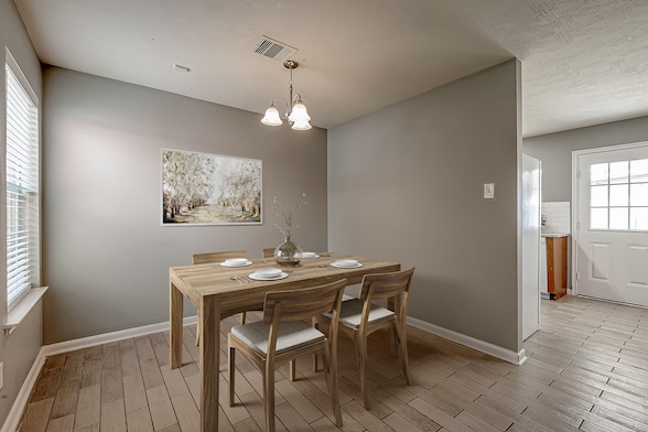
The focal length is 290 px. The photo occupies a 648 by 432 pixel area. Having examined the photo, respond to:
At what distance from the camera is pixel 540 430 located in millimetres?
1677

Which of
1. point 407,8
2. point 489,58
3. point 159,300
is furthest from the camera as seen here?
point 159,300

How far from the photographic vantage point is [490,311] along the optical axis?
261 cm

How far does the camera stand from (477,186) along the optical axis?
2722mm

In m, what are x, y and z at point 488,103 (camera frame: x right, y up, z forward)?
(1.44, 0.99, 2.61)

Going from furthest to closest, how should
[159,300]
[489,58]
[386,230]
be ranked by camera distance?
[386,230]
[159,300]
[489,58]

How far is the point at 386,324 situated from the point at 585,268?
3990 millimetres

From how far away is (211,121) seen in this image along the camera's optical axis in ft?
10.8

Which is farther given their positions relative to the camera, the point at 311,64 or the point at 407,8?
the point at 311,64

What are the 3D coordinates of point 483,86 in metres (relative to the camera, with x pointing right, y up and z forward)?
(1.41, 1.15, 2.65)

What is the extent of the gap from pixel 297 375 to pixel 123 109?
2.89m

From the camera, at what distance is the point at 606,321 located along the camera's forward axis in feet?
11.1

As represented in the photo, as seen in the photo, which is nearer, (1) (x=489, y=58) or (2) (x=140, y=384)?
(2) (x=140, y=384)

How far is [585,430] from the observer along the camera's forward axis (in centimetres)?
168

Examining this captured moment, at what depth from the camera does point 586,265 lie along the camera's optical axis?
14.2ft

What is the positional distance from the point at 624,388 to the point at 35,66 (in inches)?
195

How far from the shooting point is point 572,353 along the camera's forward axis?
2.61 metres

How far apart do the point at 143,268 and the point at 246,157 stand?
1.66 metres

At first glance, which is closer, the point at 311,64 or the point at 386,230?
the point at 311,64

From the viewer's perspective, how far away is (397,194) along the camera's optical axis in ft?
11.3

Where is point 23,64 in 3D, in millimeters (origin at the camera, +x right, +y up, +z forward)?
(-2047, 1031, 1931)

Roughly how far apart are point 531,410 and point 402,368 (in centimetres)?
77

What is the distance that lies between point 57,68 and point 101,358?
2.52 metres
